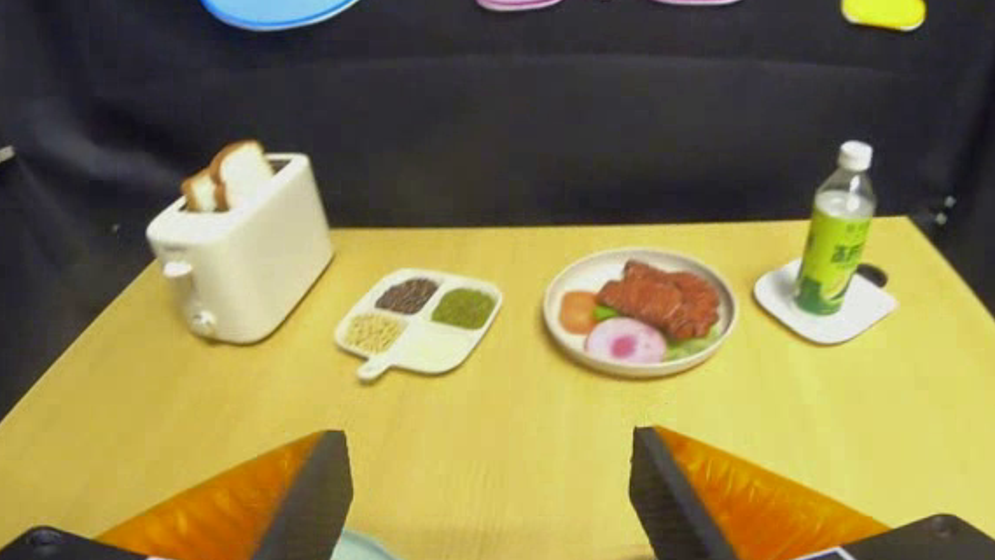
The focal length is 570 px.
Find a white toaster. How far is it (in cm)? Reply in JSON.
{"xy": [243, 258], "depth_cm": 56.5}
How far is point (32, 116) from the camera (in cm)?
78.3
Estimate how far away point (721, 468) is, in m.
0.116
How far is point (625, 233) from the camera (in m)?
0.764
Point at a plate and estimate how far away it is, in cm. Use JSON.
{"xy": [593, 270], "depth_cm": 66.1}
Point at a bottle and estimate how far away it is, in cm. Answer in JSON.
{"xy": [850, 196], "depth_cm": 45.0}
